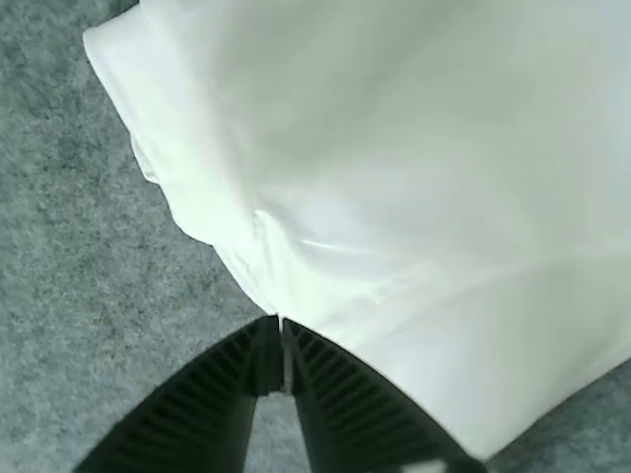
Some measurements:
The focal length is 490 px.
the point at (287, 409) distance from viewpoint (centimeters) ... 21
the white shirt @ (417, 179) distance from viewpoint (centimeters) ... 17
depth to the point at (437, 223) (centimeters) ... 18
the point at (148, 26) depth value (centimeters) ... 15
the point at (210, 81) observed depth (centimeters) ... 16
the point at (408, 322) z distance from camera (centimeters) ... 18
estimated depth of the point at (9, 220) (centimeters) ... 17
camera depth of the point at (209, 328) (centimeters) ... 19
